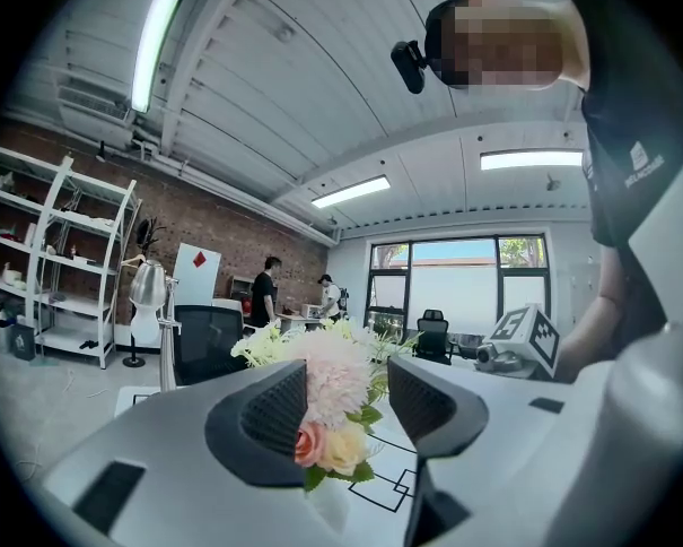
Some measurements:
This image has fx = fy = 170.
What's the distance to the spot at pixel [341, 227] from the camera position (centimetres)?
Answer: 397.8
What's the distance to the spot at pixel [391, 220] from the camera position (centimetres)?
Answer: 332.4
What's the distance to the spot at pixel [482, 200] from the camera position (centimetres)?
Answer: 205.2
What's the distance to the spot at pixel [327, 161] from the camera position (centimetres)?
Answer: 198.8
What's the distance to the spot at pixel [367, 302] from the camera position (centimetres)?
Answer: 364.6
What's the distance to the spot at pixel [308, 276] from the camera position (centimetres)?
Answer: 387.7
